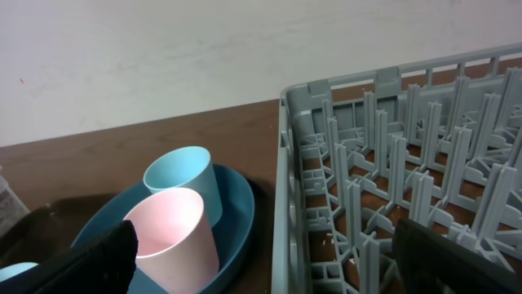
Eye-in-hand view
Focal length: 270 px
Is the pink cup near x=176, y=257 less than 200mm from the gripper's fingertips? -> Yes.
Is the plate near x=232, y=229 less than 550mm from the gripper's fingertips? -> Yes.
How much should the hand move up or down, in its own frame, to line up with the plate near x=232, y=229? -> 144mm down.
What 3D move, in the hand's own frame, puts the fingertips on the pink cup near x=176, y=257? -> 61mm left / 86mm down / 72mm forward.
